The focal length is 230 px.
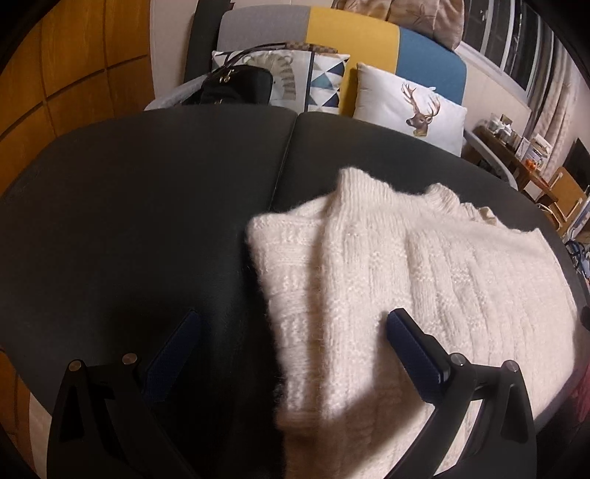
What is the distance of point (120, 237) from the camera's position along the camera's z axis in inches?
6.67

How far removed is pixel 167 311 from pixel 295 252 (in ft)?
0.320

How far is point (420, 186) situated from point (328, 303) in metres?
0.247

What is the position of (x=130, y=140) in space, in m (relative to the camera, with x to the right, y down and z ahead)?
(-0.281, -0.185, 0.290)

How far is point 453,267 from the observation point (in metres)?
0.126

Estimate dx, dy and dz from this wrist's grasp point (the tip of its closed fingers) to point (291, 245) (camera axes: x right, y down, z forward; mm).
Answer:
(1, -35, 8)

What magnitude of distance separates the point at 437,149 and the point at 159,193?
1.656ft

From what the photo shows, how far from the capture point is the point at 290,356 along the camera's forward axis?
97 millimetres

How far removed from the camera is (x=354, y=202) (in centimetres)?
15.8

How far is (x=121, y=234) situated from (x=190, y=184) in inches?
3.54

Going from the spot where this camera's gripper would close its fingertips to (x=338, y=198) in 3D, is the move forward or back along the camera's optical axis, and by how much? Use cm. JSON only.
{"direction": "forward", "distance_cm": 3.2}

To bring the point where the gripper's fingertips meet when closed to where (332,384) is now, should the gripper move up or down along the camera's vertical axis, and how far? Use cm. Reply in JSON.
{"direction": "down", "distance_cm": 2.4}

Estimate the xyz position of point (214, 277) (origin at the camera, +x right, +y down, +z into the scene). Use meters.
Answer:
(-0.055, 0.023, 0.157)

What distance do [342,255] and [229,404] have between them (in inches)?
4.32

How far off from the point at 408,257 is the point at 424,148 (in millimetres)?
358

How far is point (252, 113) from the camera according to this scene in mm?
358

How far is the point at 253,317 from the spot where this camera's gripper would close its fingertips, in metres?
0.029

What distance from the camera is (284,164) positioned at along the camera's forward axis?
0.257 m

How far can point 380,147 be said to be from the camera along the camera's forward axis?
1.051ft

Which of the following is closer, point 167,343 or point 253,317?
point 167,343

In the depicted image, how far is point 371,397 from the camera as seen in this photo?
8.1 cm

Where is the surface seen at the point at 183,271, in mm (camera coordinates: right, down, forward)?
(-81, 19, 157)

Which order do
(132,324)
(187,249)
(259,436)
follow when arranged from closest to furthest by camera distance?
1. (259,436)
2. (132,324)
3. (187,249)

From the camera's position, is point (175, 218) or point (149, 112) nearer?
point (175, 218)

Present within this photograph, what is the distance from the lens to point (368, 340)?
0.314 feet

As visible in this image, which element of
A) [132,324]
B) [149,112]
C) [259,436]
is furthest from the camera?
[149,112]
